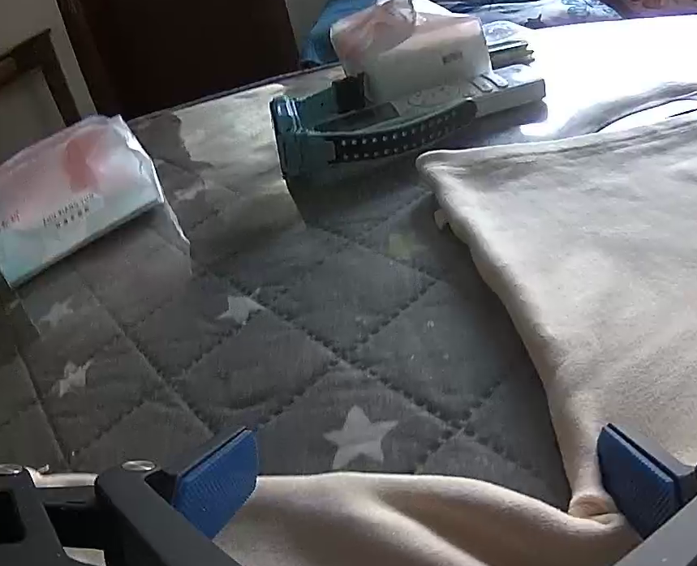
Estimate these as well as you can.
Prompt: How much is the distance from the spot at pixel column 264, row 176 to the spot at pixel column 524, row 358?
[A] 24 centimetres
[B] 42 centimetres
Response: A

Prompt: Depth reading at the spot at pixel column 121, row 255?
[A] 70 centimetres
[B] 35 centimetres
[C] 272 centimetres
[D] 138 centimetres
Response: B

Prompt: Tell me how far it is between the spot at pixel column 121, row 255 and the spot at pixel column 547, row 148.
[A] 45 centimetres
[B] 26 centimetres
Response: B

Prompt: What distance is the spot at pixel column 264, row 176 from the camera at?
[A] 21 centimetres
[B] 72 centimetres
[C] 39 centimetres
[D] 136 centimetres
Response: C

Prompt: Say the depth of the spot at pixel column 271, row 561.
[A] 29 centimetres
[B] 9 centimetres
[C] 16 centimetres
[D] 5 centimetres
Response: C

